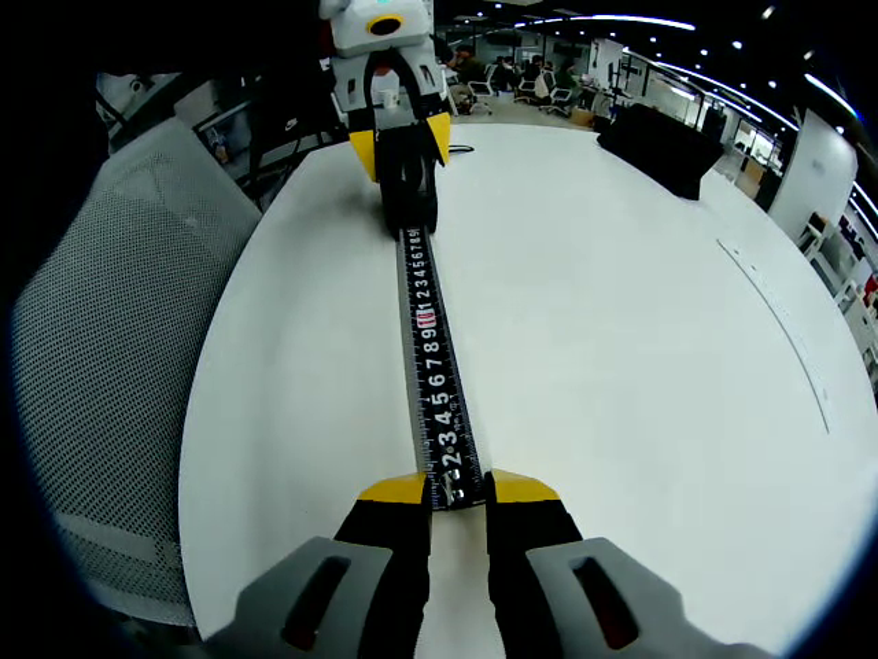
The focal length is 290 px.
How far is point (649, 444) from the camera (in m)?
0.13
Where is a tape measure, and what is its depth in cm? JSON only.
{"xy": [449, 459], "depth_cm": 11.6}
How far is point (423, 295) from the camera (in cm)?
17.9
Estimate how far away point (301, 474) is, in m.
0.13
